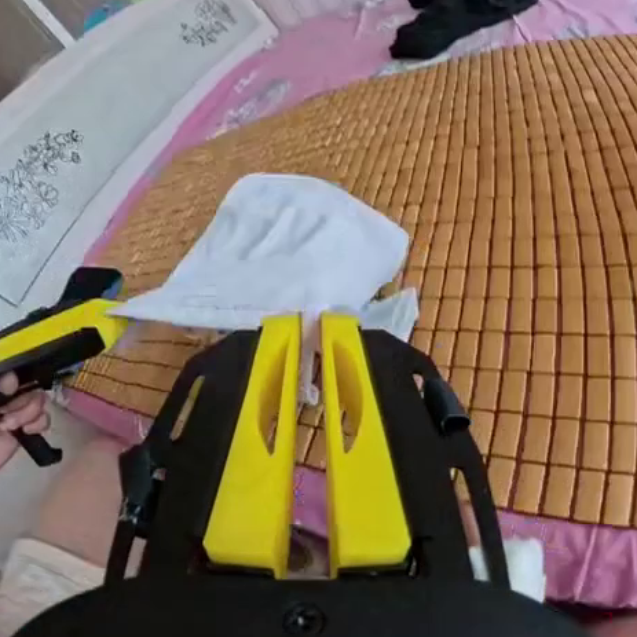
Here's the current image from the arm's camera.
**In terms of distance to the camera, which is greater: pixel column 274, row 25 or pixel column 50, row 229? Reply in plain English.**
When pixel column 274, row 25 and pixel column 50, row 229 are compared by camera distance, the farther is pixel column 274, row 25.

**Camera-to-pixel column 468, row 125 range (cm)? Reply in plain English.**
The photo places pixel column 468, row 125 at a depth of 51.9 cm.

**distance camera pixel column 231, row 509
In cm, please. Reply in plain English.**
The z-distance from the camera to pixel column 231, row 509 is 6.3 cm.

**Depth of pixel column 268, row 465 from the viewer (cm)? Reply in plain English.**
The estimated depth of pixel column 268, row 465 from the camera is 7.2 cm.

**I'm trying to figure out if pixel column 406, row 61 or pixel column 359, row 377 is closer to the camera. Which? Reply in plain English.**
In the depth comparison of pixel column 406, row 61 and pixel column 359, row 377, the closer one is pixel column 359, row 377.

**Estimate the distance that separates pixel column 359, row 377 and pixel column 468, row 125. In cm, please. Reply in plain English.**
A string stretched from pixel column 359, row 377 to pixel column 468, row 125 would measure 56.8 cm.

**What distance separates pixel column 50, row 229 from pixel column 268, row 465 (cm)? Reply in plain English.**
A straight line from pixel column 50, row 229 to pixel column 268, row 465 would be 118.6 cm long.

